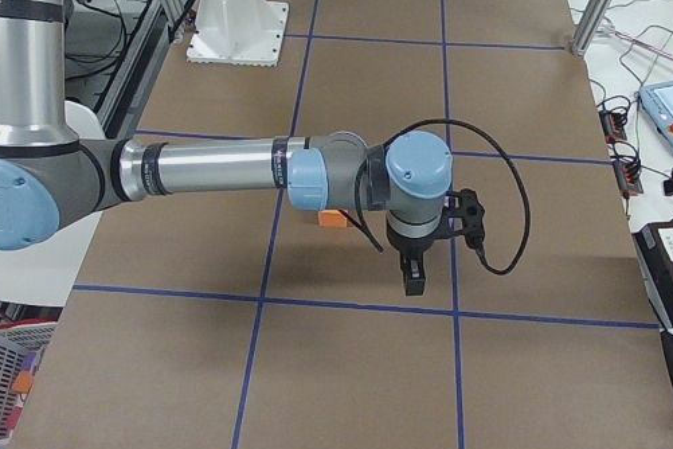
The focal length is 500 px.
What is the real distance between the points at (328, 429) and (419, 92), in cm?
84.3
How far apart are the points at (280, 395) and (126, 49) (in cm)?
208.0
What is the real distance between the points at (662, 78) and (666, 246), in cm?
64.2
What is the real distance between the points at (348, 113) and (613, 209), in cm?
67.8
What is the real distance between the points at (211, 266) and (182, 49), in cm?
69.8
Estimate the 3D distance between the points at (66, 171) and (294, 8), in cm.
107.8
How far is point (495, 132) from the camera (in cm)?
128.9
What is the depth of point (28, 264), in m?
1.472
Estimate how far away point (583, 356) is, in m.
0.955
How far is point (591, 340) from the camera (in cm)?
97.5
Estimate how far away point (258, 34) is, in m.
1.448
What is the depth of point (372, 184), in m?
0.574
